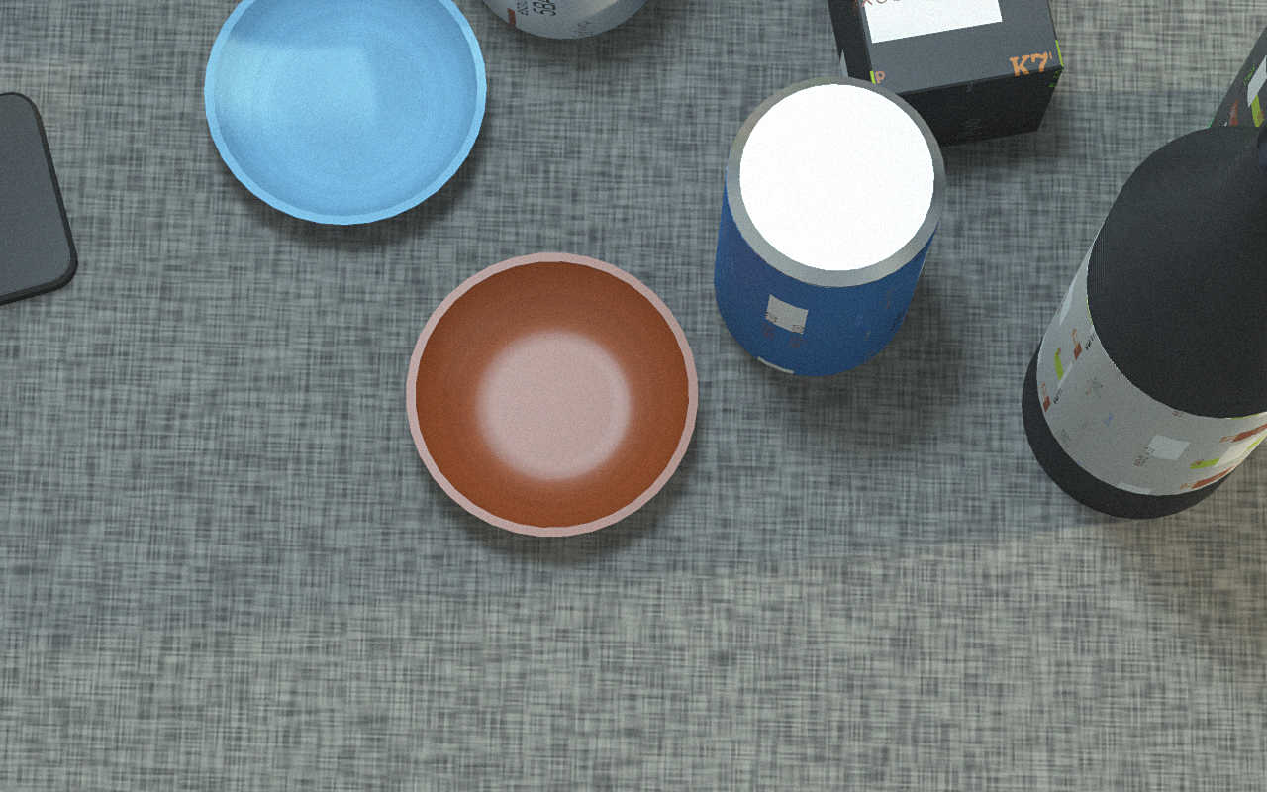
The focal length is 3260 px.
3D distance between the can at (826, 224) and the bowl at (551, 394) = 6 inches
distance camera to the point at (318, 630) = 42 inches
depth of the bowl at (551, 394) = 42 inches
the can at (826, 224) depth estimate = 38 inches
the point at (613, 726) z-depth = 42 inches
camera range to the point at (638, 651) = 42 inches
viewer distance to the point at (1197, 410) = 36 inches
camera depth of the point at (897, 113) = 39 inches
